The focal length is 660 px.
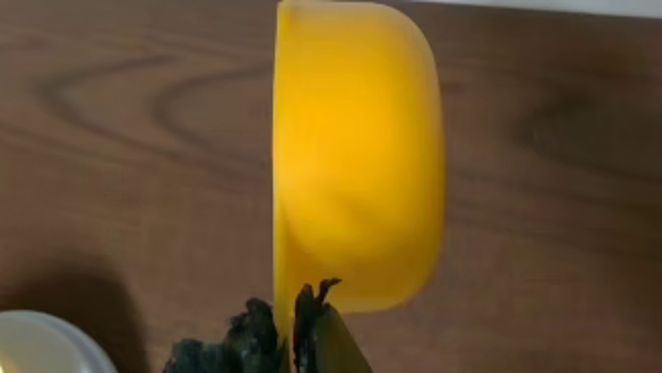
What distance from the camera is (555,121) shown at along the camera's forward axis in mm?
415

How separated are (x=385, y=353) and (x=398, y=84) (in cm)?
28.4

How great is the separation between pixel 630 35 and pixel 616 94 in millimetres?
46

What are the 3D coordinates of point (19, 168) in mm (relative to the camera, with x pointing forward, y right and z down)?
(441, -217, -12)

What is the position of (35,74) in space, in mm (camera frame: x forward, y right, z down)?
(472, -222, -84)

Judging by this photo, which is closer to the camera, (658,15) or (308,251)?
(308,251)

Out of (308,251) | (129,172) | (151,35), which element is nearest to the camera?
(308,251)

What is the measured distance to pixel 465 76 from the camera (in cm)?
43.4

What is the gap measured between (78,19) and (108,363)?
268 mm

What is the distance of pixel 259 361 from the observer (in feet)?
0.27

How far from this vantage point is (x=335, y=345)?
0.08 m

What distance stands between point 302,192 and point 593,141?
0.35 meters

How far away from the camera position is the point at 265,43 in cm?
45.9

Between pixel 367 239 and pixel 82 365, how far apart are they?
0.29 m

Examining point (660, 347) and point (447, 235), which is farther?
point (447, 235)

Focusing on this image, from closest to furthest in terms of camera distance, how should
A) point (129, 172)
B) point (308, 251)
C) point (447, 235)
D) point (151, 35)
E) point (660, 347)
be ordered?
point (308, 251)
point (660, 347)
point (447, 235)
point (129, 172)
point (151, 35)

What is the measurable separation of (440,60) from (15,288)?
1.023 ft

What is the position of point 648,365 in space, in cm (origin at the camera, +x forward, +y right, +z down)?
(35.9, 15.9, 8.9)

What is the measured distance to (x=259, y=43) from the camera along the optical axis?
0.46m

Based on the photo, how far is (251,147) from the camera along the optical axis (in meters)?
0.43

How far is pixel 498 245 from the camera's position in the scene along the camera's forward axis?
38.9 cm

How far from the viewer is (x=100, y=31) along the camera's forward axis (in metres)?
0.48

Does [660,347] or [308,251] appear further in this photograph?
[660,347]
